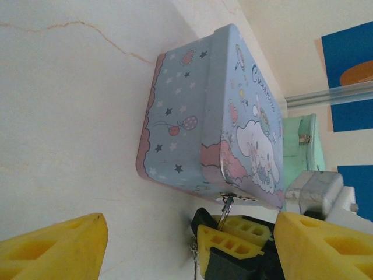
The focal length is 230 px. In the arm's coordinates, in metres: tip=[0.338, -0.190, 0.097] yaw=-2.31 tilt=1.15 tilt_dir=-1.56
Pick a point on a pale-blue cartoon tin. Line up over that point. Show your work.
Pale-blue cartoon tin: pixel (215, 117)
Where the gripper would land: (73, 215)
Offset right in the image ≈ 0.050 m
Offset up in the image ≈ 0.061 m
Image right, in the arm's axes = (cos(yaw), sin(yaw)) = (cos(-2.31), sin(-2.31)) = (-0.674, -0.739)
Image up, in the arm's axes = (-sin(yaw), cos(yaw)) = (0.739, -0.674)
Move = offset right × image right + offset up × image up = 0.050 × (-0.674, -0.739) + 0.061 × (0.739, -0.674) = (0.011, -0.078) m
Goal = tip + move = (0.338, -0.190) + (0.011, -0.078) = (0.349, -0.268) m
Distance to move = √(0.011² + (-0.078)²) = 0.079 m
Already lined up (within 0.02 m)? 0.079 ≥ 0.02, so no
